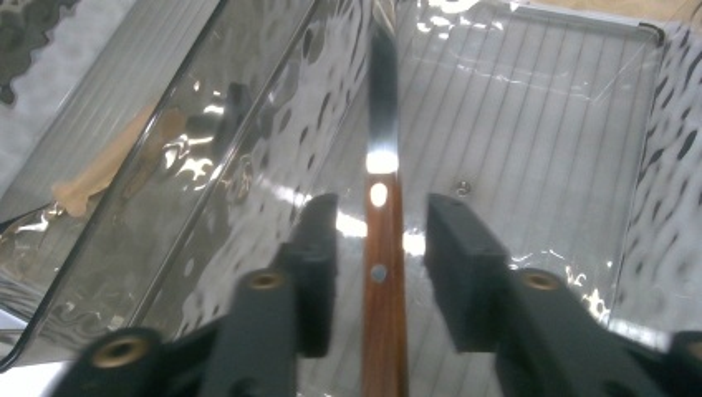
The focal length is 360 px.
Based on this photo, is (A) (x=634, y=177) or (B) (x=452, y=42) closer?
(A) (x=634, y=177)

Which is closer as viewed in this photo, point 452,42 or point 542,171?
point 542,171

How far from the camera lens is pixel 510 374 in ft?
0.217

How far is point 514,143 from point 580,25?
0.087 metres

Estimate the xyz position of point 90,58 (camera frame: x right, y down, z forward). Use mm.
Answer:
(-179, -97, 246)

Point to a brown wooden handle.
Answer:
[384,280]

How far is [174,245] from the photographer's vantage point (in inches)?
4.42

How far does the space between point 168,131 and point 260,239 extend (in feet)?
0.187

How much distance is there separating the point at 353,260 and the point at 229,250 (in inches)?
2.50

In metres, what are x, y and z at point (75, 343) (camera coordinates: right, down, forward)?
(-0.096, 0.050, 0.125)

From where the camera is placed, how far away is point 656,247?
13.9 centimetres

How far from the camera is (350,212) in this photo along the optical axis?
186 mm

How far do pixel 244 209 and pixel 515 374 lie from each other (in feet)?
0.347

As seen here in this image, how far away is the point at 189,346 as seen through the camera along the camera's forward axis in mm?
64

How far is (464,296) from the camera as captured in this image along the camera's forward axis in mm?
76

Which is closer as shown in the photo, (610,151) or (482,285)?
(482,285)

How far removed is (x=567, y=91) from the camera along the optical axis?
7.60 inches

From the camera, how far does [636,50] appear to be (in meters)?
0.196
